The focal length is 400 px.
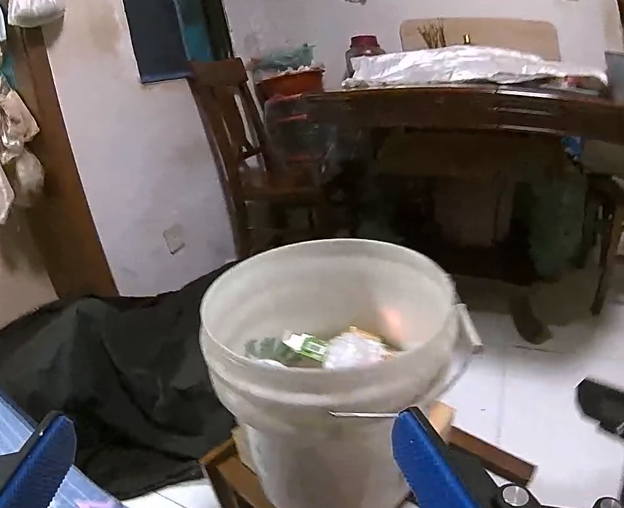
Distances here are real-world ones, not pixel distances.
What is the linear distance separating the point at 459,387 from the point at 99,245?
1.113m

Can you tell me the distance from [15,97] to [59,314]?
2.096 feet

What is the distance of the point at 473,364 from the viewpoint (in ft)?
3.546

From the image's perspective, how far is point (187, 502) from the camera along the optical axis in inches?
28.87

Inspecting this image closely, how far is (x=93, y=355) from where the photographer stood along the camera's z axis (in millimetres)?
814

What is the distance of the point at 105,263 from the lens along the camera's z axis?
1076 mm

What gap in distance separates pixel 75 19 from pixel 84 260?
2.503 ft

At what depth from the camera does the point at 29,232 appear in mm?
1068

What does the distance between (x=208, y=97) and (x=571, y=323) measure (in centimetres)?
158.4

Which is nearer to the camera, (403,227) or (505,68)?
(505,68)

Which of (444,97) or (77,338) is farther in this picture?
(77,338)

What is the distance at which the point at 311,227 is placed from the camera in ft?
6.094

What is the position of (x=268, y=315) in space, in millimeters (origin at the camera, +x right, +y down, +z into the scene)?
(-55, 77, 492)

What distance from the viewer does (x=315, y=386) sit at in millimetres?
282

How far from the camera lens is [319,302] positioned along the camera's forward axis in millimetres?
511

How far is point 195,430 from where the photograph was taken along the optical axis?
2.728ft

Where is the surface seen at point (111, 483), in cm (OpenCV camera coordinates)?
(-46.4, 55.2, 75.0)

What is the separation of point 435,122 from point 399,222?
1073 millimetres

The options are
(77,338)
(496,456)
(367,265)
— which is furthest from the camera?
(77,338)

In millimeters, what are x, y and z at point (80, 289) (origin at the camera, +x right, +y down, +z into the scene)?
(-744, 106, 1124)

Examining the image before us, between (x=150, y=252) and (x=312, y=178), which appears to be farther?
(x=312, y=178)

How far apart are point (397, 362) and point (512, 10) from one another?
1.861 m

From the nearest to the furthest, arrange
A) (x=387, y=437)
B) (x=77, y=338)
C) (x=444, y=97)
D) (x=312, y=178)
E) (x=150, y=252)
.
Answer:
(x=387, y=437) < (x=444, y=97) < (x=77, y=338) < (x=150, y=252) < (x=312, y=178)
